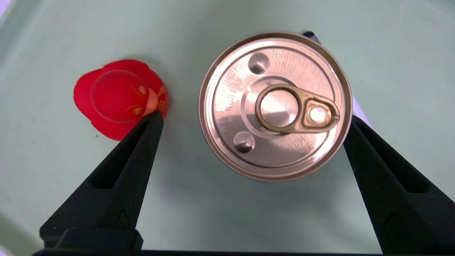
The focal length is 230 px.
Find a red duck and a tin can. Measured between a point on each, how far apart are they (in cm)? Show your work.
Red duck: pixel (118, 97), depth ≈ 10.6 cm
Tin can: pixel (276, 106), depth ≈ 10.4 cm
Gap across the image ≈ 7.2 cm
Depth gap = 10.6 - 10.4 = 0.2 cm
Total distance = √(gap across the image² + depth gap²) = √(7.2² + 0.2²) = 7.2 cm
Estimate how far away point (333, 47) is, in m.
0.14
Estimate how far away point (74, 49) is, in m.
0.15
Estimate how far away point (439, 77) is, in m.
0.13
